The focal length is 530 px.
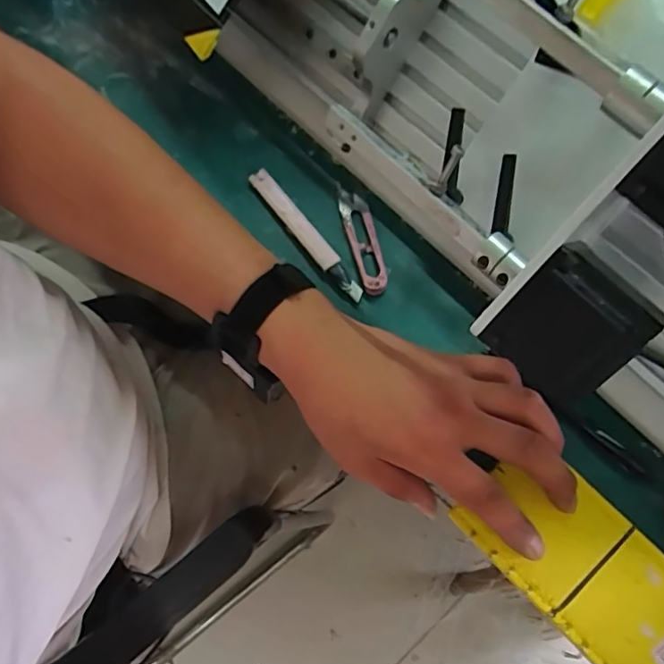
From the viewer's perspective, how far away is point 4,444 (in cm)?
26.8

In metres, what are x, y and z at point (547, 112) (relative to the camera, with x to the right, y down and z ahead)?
(0.124, -0.123, 0.334)

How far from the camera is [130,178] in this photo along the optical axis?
0.346 metres

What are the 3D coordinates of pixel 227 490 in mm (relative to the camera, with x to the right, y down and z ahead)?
(-105, 160, 509)

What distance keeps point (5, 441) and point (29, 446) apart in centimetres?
1.7

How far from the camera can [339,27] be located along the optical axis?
0.410 m

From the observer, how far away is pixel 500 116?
1.183 feet

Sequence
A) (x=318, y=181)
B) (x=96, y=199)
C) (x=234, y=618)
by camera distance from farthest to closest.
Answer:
1. (x=234, y=618)
2. (x=318, y=181)
3. (x=96, y=199)

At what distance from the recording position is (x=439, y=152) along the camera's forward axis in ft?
1.285

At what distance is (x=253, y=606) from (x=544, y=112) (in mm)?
996

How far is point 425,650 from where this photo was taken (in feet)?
3.131

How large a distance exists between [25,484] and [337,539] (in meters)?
0.859

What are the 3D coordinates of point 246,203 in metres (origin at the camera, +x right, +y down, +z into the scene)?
(-0.070, -0.097, 0.446)

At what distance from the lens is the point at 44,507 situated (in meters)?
0.294

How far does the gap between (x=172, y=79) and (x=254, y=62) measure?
0.078 meters

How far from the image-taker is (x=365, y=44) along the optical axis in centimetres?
36.0

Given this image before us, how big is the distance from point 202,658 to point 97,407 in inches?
32.59

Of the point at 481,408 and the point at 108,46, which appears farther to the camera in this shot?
the point at 108,46

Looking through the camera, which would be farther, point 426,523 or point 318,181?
point 426,523

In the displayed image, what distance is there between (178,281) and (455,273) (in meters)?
0.204

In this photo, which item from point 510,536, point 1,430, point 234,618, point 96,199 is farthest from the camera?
point 234,618

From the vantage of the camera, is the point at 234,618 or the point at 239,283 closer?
the point at 239,283

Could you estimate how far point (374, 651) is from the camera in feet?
3.149
